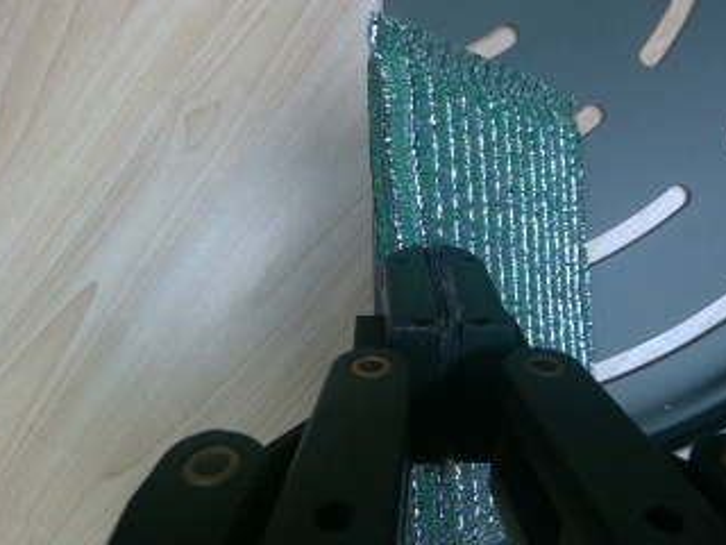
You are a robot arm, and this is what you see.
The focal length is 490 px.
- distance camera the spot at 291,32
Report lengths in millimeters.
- The spot at 291,32 sits about 181 mm away.
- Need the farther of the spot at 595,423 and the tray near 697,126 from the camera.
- The tray near 697,126 is deeper.
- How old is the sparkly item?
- I can't tell its age from the photo.
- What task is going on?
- The gripper seems to be picking up or placing a sparkly green pad.
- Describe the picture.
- A black gripper is at a sparkly green and silver striped pad, with a dark slotted surface on the right and a light wood-grain surface on the left.
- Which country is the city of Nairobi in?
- Nairobi is in Kenya.
